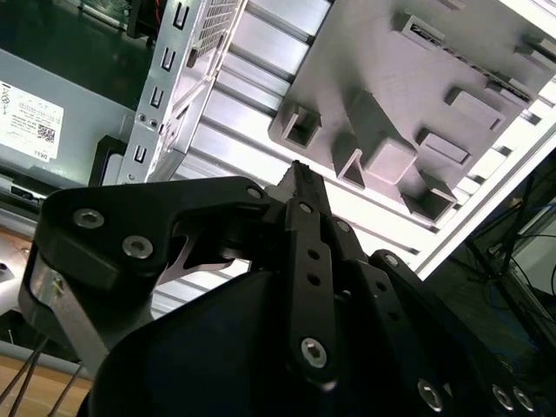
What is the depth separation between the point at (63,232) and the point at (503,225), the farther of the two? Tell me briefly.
by 127.1 cm
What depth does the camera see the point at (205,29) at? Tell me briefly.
Somewhere near 18.9 cm.
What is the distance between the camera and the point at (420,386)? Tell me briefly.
6.6 cm from the camera.
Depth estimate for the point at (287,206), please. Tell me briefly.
The depth is 11.6 cm.
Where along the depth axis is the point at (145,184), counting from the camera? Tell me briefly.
The point at (145,184) sits about 9.4 cm away.
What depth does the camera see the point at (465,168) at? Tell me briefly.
Estimated at 37.8 cm.
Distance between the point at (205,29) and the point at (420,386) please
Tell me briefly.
About 19.4 cm apart.
